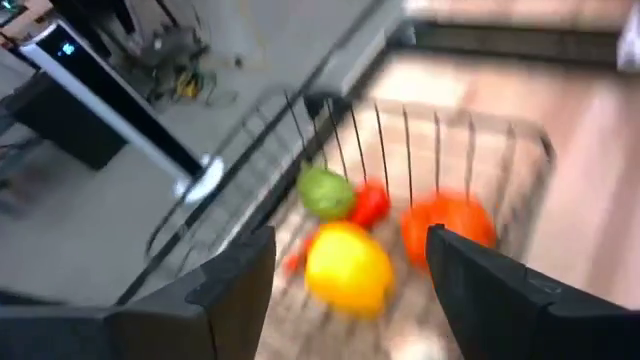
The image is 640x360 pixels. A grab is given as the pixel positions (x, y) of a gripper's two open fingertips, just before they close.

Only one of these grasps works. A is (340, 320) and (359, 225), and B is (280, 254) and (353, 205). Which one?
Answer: A

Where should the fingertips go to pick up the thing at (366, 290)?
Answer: [[310, 303], [387, 241]]

